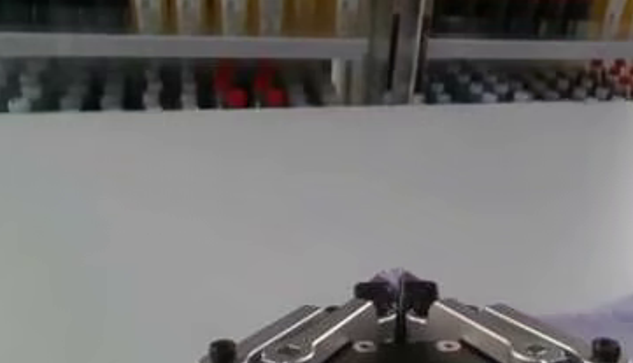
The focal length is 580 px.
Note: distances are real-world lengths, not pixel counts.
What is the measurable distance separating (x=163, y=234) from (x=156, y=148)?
4.99 inches

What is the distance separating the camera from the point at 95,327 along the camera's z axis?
1.063ft

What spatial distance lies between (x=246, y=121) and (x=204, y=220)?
16.7cm

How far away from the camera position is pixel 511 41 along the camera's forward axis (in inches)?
46.64

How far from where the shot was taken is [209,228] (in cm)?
40.8

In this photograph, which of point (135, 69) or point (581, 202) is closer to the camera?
point (581, 202)

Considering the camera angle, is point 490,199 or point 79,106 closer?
point 490,199

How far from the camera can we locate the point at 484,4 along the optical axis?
1179mm

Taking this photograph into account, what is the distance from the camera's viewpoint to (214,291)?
354mm

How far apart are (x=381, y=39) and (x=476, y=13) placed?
25.1cm

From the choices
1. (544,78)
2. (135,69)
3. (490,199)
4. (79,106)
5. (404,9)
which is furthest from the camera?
(544,78)

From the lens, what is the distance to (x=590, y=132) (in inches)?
23.63

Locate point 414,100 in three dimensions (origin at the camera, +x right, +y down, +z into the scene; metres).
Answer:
(0.192, -0.157, 1.111)

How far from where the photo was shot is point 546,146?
0.562 meters

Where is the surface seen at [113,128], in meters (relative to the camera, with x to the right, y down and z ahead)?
(-0.182, -0.048, 0.532)

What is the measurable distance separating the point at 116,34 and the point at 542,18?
871 millimetres

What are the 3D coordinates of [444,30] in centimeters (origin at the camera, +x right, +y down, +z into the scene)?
(26.9, -31.6, 118.2)

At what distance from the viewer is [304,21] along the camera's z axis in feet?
3.636

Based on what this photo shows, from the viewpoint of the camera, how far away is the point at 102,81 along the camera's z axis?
1257mm

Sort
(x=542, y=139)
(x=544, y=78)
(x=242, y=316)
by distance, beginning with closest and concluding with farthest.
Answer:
(x=242, y=316) → (x=542, y=139) → (x=544, y=78)

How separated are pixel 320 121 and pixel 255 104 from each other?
2.063ft

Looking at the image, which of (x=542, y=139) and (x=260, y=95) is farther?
(x=260, y=95)

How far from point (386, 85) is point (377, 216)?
689mm
